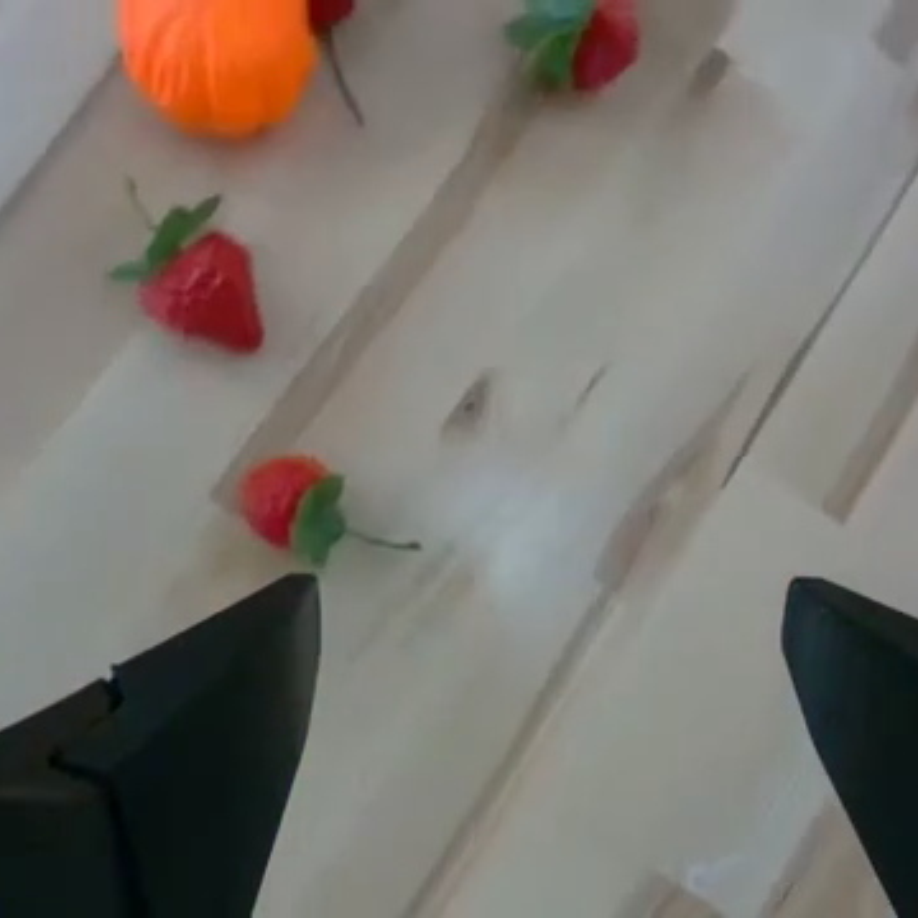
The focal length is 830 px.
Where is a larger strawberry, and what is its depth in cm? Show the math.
Location: (195, 271)
Opposite edges: (179, 332), (207, 199)
Span in the image = √((207 - 179)² + (332 - 199)²) = 136 px
Actual span ≈ 3.6 cm
Depth = focal length · actual span / span in the image = 830 · 3.6 / 136 = 22.0 cm
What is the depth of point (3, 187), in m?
0.23
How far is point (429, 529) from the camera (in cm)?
25.3
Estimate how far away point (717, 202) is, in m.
0.28
